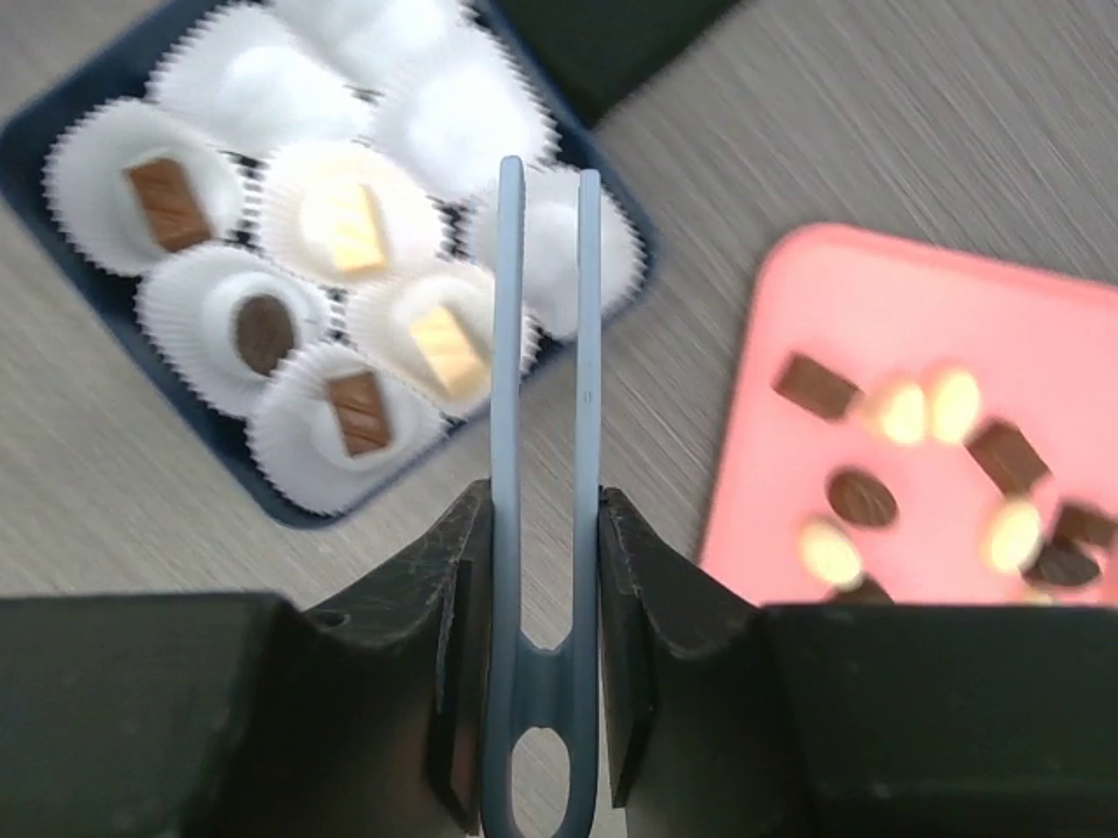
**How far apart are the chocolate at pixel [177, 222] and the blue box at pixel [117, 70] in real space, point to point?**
Taking depth into account, the chocolate at pixel [177, 222] and the blue box at pixel [117, 70] are 5.6 cm apart.

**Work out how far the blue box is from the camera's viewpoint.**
The image puts the blue box at a depth of 24.6 cm.

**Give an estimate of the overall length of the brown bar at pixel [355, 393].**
Based on the photo, the length of the brown bar at pixel [355, 393] is estimated at 3.4 cm.

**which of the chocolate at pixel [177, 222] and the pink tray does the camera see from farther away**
Out of the chocolate at pixel [177, 222] and the pink tray, the one further from the camera is the pink tray.

